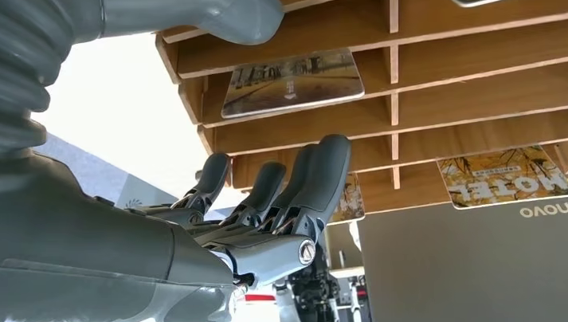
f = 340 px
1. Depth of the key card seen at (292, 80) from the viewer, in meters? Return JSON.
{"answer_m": 0.144}
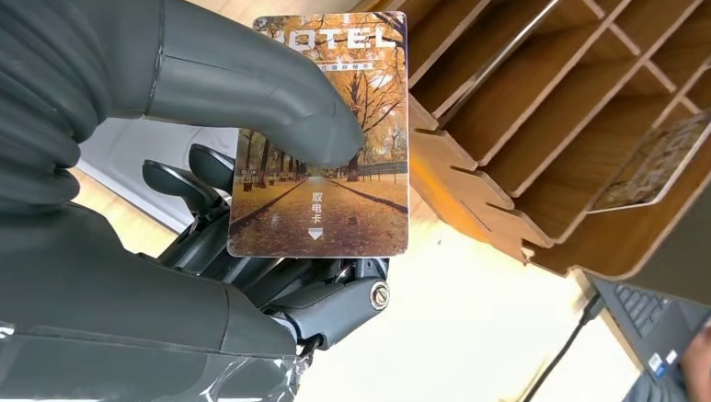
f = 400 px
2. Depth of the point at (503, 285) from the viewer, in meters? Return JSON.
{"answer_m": 0.356}
